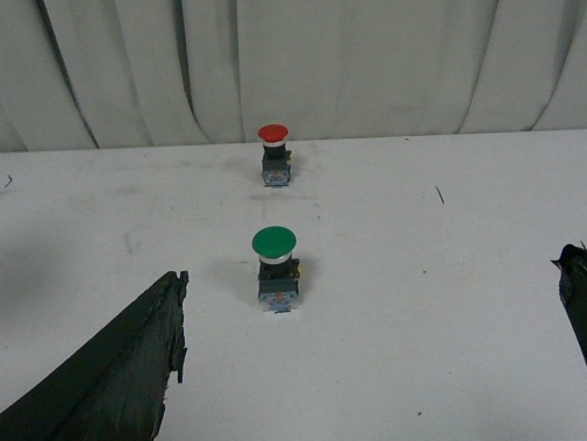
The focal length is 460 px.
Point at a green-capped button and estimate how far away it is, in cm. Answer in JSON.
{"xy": [273, 242], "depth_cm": 40.6}
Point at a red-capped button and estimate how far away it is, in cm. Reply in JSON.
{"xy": [271, 134], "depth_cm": 58.1}
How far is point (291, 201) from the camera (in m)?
0.585
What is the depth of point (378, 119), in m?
0.700
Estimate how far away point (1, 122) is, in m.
0.687
